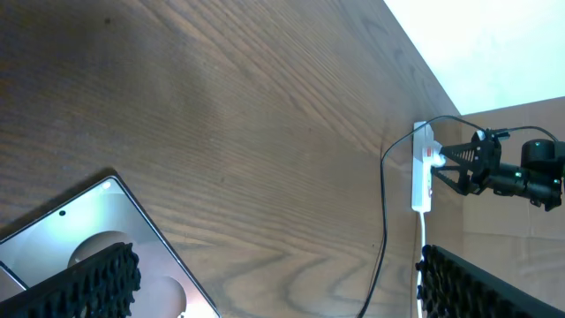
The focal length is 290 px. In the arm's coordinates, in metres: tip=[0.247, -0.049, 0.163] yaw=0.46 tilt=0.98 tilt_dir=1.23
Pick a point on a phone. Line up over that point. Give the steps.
Phone: at (102, 219)
Spot straight below the gripper: (118, 229)
Gap right in the image ≈ -0.011 m
Gap up in the image ≈ 0.008 m
Image right, in the arm's axes = (cos(yaw), sin(yaw)) = (cos(0.46), sin(0.46)) = (0.896, 0.444)
Image up, in the arm's axes = (-sin(yaw), cos(yaw)) = (-0.444, 0.896)
Move = gap right * image right + gap up * image up = -0.011 * (0.896, 0.444) + 0.008 * (-0.444, 0.896) = (-0.013, 0.002) m
Goal = tip + move = (0.247, -0.049) + (-0.013, 0.002) = (0.234, -0.047) m
Length of the move = sqrt((-0.013)^2 + 0.002^2) = 0.013 m
Lined up to begin with (within 0.02 m)? 0.013 < 0.02, so yes
